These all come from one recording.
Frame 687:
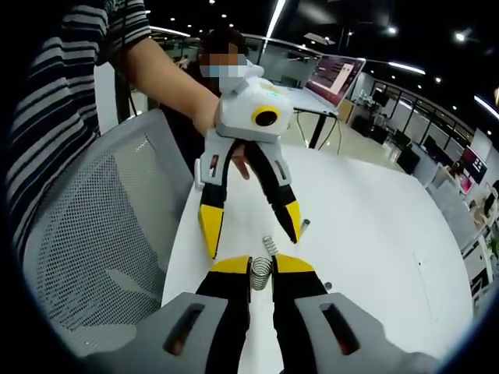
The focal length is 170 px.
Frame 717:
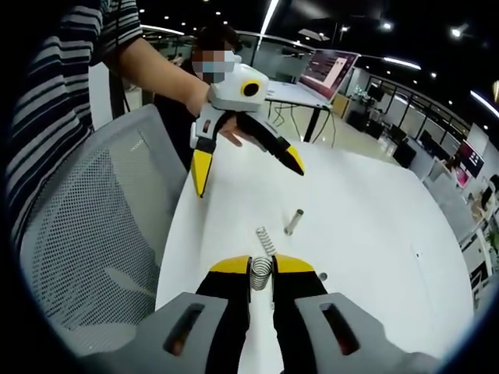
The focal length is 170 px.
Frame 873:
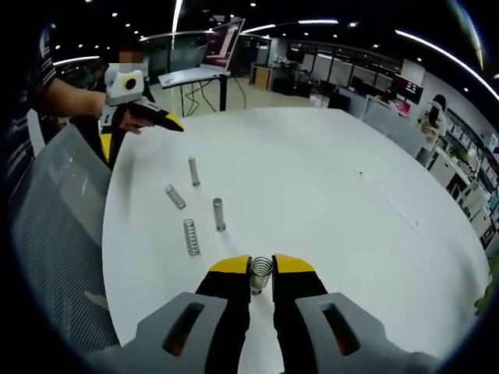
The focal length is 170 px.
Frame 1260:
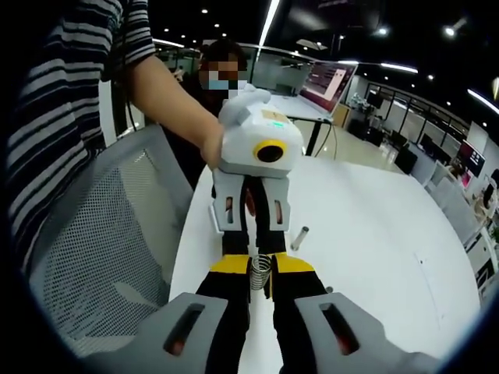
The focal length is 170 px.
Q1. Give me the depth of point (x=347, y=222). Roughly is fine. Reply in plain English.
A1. 35 cm or so.

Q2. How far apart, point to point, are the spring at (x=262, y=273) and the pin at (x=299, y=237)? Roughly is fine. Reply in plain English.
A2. I'd say 15 cm.

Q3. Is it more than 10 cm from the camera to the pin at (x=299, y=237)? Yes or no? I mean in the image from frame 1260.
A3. Yes.

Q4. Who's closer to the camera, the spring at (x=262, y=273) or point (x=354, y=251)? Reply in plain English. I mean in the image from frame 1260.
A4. Should be the spring at (x=262, y=273).

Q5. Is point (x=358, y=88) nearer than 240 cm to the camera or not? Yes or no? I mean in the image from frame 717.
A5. No.

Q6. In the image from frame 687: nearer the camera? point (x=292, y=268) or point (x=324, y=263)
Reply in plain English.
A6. That would be point (x=292, y=268).

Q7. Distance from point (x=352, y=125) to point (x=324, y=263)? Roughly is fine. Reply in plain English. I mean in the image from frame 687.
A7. 525 cm or so.

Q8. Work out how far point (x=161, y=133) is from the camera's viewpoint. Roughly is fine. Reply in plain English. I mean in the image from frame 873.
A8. 43 cm, roughly.

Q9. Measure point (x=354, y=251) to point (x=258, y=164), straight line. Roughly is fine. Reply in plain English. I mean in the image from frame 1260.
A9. I'd say 29 cm.

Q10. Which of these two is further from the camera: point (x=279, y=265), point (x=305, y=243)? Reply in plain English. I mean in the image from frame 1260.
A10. That would be point (x=305, y=243).

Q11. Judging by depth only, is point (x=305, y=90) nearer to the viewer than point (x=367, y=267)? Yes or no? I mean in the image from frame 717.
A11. No.

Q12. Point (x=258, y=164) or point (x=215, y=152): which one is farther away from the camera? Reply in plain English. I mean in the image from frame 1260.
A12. That would be point (x=215, y=152).

